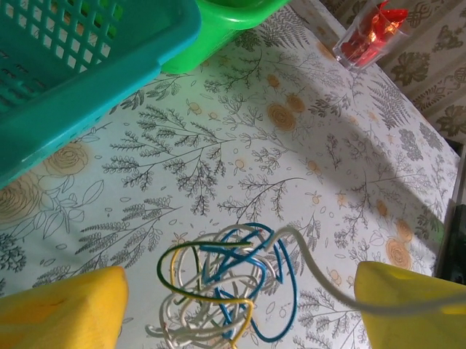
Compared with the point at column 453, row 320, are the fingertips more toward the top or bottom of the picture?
The fingertips are nearer the top of the picture than the point at column 453, row 320.
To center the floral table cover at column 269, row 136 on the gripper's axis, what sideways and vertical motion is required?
Move 3.4 centimeters to the right and 2.2 centimeters down.
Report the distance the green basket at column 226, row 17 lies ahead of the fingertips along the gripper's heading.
It's 14.4 centimeters.
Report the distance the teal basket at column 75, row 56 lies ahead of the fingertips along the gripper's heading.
It's 14.4 centimeters.
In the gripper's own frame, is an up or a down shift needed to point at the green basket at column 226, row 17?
In the gripper frame, the vertical direction toward the green basket at column 226, row 17 is up.
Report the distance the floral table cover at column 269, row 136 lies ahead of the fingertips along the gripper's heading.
It's 21.9 centimeters.
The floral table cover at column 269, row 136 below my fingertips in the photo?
No.
